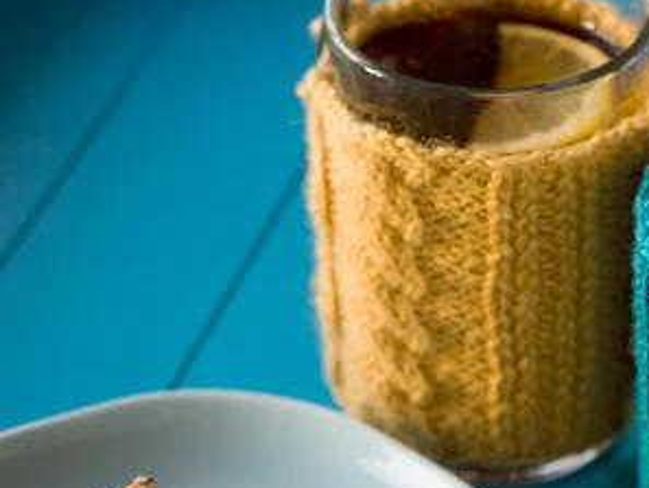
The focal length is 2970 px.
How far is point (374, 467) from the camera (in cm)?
73.0
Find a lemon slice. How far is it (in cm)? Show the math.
Pixel: (551, 106)
Edge pixels: (494, 152), (586, 40)
Size in pixels = sqrt((586 - 494)**2 + (152 - 40)**2) = 145 px
Real size ~ 3.4 cm
Depth = focal length * real size / size in pixels = 2970 * 3.4 / 145 = 69.6 cm
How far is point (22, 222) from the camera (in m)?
0.841
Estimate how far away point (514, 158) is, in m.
0.684
